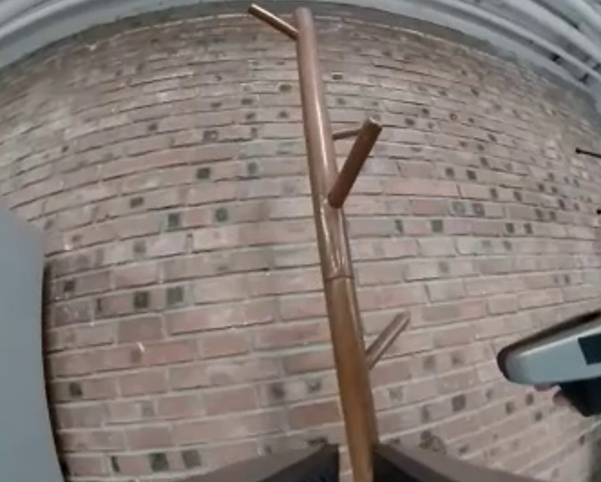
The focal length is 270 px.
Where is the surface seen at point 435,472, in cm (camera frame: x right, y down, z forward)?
(3.7, 6.5, 5.2)

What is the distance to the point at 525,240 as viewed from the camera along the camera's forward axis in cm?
69.3

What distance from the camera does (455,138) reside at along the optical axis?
2.658 ft

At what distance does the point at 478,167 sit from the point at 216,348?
909 millimetres

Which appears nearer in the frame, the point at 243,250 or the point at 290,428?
the point at 290,428

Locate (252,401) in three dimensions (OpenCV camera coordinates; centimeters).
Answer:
(-11.2, 32.3, 50.3)

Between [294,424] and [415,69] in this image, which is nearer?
[294,424]

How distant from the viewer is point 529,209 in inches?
29.19

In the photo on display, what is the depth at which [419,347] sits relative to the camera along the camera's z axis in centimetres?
55.7

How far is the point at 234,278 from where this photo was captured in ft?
1.968

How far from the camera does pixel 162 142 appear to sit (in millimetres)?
730

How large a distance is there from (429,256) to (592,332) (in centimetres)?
56.9

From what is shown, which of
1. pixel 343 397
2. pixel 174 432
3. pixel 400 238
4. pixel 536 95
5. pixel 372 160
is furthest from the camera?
pixel 536 95

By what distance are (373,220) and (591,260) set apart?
0.921 metres

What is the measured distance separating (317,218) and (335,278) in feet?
0.222

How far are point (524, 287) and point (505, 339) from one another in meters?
0.184

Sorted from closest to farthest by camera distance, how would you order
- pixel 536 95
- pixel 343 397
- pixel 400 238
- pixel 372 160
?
pixel 343 397
pixel 400 238
pixel 372 160
pixel 536 95

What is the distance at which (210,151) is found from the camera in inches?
28.41

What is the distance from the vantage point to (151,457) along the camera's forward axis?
44.6cm

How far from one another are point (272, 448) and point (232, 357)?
0.695ft

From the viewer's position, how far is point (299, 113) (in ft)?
2.577

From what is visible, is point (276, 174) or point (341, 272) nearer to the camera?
point (341, 272)

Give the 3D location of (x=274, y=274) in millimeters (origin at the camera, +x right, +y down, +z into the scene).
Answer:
(-59, 72, 606)
